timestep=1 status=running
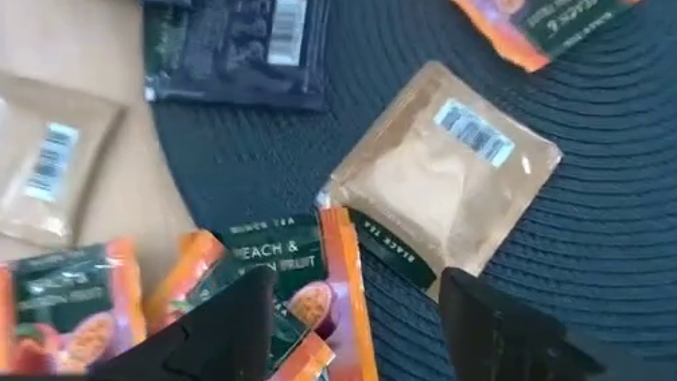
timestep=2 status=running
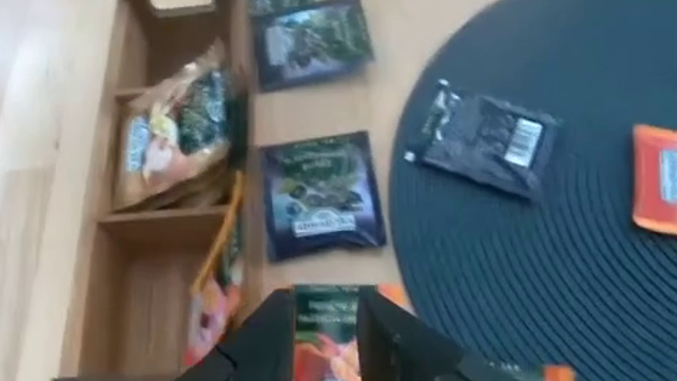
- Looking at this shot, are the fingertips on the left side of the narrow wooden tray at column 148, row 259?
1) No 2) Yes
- 1
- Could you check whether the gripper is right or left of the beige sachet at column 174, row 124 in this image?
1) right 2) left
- 1
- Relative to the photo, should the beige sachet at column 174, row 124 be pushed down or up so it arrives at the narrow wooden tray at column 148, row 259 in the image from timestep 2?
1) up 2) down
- 2
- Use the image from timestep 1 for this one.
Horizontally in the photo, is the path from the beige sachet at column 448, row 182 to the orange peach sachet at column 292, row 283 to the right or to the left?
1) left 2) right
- 1
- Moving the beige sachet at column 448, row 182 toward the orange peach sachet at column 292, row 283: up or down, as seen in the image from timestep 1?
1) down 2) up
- 1
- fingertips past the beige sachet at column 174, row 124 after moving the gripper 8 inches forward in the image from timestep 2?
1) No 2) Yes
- 2
